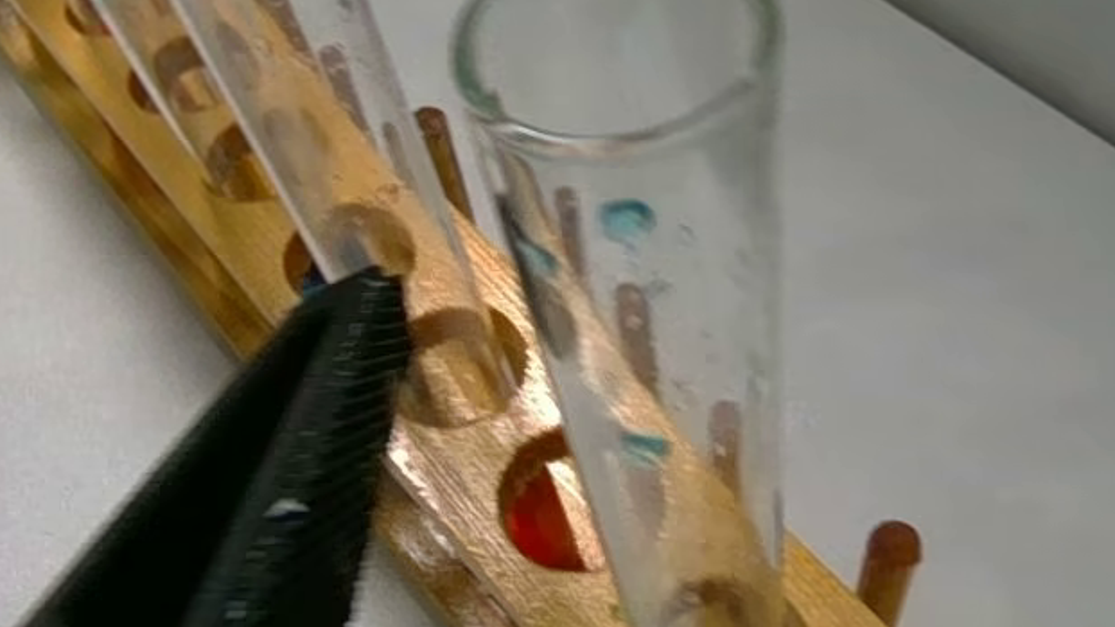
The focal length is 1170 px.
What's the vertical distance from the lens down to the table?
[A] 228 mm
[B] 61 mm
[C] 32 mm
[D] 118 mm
[A] 228 mm
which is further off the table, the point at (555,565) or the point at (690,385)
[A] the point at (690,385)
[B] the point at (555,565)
[A] the point at (690,385)
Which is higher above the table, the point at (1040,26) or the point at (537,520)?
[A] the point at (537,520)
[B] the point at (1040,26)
[A] the point at (537,520)
